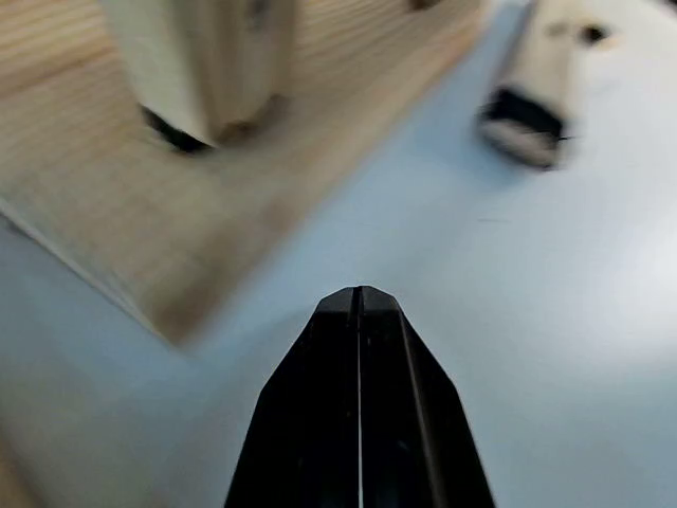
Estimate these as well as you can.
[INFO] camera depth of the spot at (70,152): 10 centimeters.
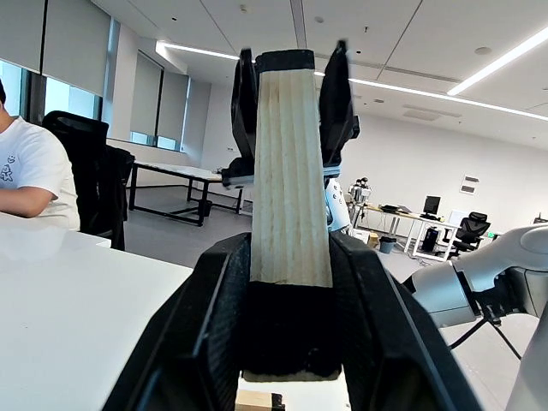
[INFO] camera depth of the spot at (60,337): 40 centimeters.
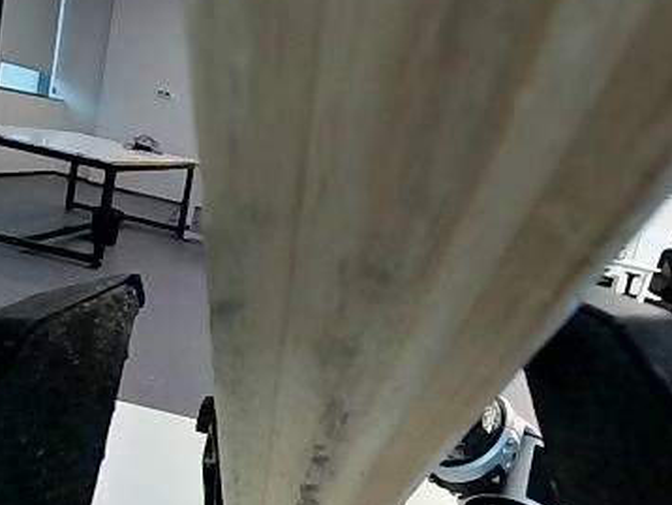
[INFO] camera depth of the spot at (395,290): 6 centimeters.
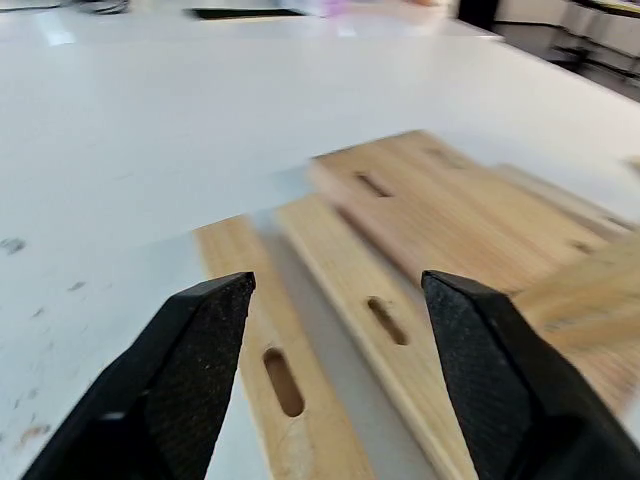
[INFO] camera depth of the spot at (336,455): 11 centimeters.
